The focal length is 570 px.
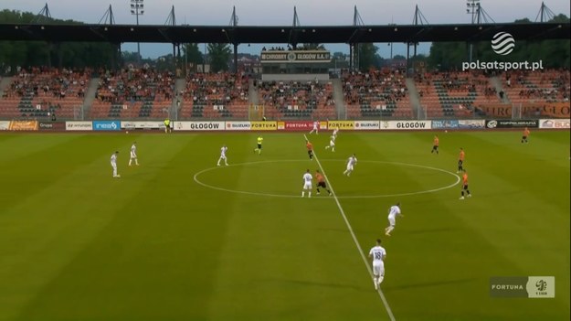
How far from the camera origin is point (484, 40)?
77062 millimetres

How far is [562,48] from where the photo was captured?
22.4 ft

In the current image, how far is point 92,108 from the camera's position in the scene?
68.6m

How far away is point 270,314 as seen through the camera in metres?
13.8

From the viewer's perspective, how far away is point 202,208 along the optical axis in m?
24.9

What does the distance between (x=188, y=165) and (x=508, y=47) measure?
140 feet

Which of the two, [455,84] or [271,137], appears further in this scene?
[455,84]

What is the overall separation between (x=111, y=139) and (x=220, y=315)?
44374mm

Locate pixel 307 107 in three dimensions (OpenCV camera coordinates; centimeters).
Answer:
(268, -648, 6994)

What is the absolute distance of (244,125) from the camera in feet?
209

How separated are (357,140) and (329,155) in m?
11.8

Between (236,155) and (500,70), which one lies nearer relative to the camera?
(236,155)

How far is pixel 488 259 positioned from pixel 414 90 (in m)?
58.9

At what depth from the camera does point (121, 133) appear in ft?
202

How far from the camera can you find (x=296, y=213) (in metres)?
24.0

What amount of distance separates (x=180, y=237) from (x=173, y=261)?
8.85 feet

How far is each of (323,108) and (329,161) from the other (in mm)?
31213

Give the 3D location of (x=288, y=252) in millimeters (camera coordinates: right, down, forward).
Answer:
(89, 2990, 18531)

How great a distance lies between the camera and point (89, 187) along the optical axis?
2966 cm

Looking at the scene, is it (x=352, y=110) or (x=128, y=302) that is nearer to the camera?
(x=128, y=302)

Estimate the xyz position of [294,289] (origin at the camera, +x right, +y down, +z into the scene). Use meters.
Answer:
(0.24, 3.45, 15.31)

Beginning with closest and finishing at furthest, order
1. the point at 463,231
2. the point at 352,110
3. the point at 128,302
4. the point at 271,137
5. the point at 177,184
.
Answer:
the point at 128,302, the point at 463,231, the point at 177,184, the point at 271,137, the point at 352,110

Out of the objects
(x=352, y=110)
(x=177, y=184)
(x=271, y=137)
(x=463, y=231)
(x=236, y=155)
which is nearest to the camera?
(x=463, y=231)
